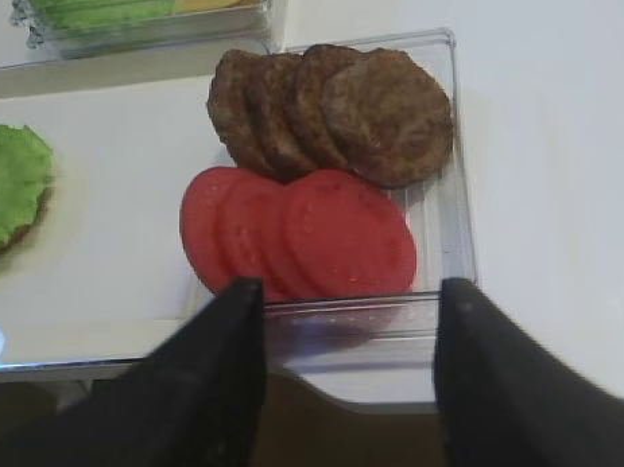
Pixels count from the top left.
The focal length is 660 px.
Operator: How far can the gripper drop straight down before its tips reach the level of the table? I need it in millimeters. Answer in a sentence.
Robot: I'd estimate 220 millimetres.
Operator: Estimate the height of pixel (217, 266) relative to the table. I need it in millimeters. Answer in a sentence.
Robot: It's 61 millimetres up.
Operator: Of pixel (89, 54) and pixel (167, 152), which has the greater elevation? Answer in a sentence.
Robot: Pixel (89, 54) is higher.
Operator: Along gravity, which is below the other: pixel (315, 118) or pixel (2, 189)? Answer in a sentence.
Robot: Pixel (2, 189) is lower.
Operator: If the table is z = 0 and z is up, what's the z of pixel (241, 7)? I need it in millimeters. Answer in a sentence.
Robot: It's 41 millimetres up.
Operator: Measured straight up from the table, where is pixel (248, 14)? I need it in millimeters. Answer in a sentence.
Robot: It's 35 millimetres up.
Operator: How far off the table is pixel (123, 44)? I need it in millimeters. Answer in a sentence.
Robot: Its height is 26 millimetres.
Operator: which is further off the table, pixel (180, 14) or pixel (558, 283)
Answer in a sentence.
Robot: Pixel (180, 14) is higher.
